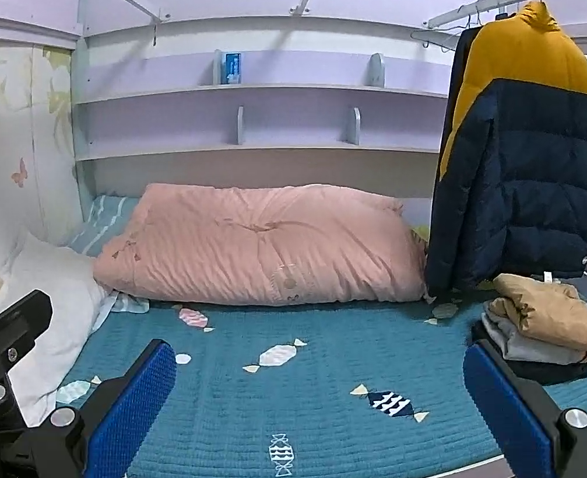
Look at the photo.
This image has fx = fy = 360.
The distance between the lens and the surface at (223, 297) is 99.0 cm.
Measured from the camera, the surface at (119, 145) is 141.3 cm away.
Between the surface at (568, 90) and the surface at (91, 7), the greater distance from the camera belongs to the surface at (91, 7).
